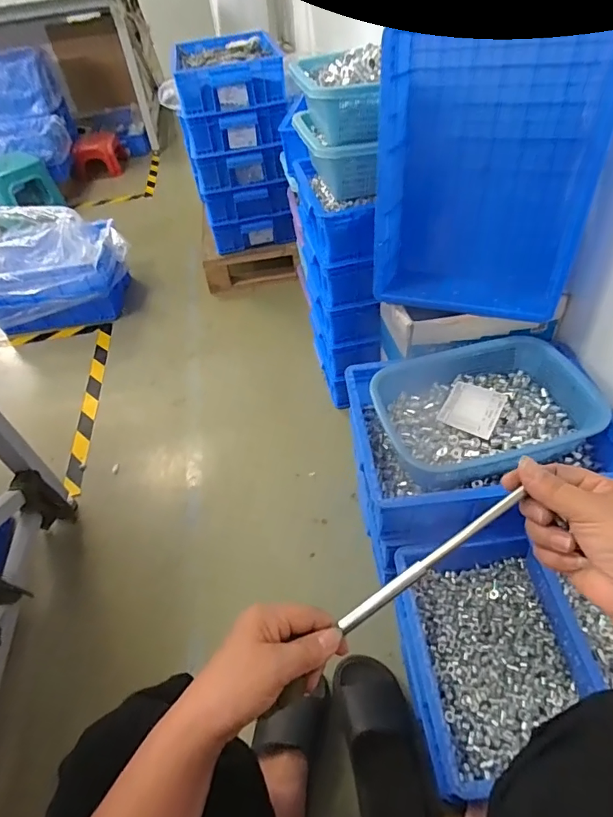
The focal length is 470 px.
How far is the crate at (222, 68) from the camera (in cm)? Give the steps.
Endpoints: (174, 81), (283, 66)
Physical span: about 33.2 cm
Apparent span = sqrt((283 - 174)^2 + (81 - 66)^2) = 110 px
Distance = focal length * physical span / apparent span = 470 * 33.2 / 110 = 141.9 cm
